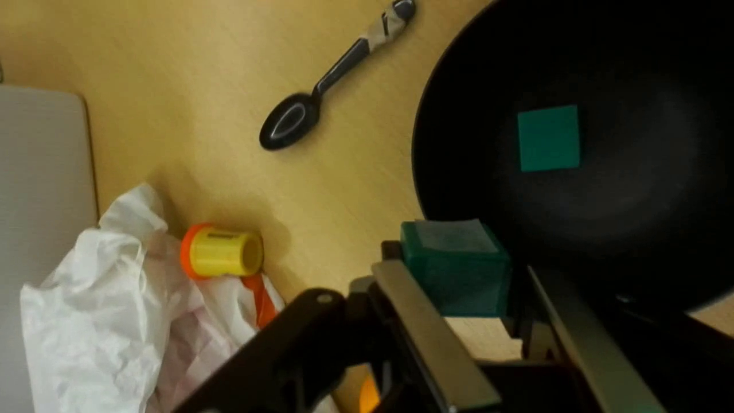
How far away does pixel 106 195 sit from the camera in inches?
18.63

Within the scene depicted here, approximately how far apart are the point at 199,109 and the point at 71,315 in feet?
0.696

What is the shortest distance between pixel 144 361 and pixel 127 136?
229 mm

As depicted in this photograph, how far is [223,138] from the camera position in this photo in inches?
15.05

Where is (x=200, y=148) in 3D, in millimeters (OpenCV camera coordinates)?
(-159, -57, 397)

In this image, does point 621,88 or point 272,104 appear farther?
point 272,104

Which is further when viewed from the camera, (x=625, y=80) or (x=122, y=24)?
(x=122, y=24)

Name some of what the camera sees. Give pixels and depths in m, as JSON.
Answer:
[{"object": "black spoon", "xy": [342, 67], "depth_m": 0.303}, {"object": "green block", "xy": [459, 275], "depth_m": 0.141}]

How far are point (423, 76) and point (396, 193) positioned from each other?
86mm

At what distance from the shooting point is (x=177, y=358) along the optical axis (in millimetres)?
464

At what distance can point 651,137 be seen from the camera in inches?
9.31

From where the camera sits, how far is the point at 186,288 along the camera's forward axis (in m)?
0.391

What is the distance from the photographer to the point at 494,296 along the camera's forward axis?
0.143 meters

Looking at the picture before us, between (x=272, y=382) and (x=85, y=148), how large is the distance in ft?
1.586

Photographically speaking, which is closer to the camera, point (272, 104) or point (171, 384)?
point (272, 104)

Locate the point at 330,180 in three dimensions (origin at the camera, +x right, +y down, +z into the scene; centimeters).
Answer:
(-3.1, -2.3, 34.2)

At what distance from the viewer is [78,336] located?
0.361 metres

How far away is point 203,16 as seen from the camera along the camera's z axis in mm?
364
